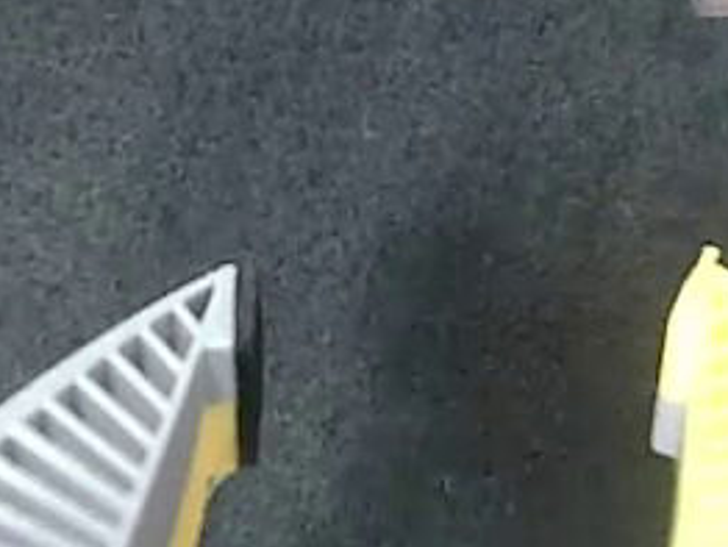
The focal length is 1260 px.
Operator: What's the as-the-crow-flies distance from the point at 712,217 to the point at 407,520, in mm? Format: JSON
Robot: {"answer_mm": 50}
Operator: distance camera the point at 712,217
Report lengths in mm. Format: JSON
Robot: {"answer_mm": 149}
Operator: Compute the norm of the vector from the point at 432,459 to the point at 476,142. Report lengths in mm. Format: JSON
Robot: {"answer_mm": 38}
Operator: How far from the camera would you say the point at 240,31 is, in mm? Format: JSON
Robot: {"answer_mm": 151}
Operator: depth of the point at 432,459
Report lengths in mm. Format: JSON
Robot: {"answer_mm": 153}
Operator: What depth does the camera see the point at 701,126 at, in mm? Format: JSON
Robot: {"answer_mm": 149}
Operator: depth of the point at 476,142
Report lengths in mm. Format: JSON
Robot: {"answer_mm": 150}
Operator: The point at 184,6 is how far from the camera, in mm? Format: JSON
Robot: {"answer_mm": 151}
